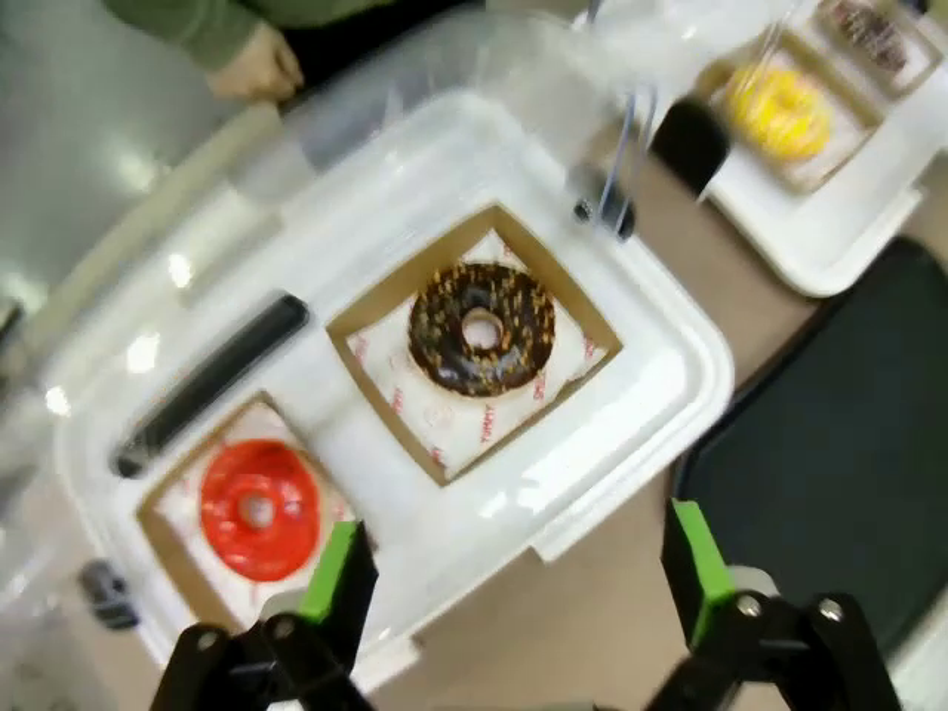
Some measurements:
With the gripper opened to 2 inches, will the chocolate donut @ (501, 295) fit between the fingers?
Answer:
no
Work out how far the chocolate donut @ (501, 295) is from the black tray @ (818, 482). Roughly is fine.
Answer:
11 inches
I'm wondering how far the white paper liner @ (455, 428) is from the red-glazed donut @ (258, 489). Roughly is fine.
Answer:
5 inches
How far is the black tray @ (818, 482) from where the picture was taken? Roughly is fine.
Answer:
13 inches
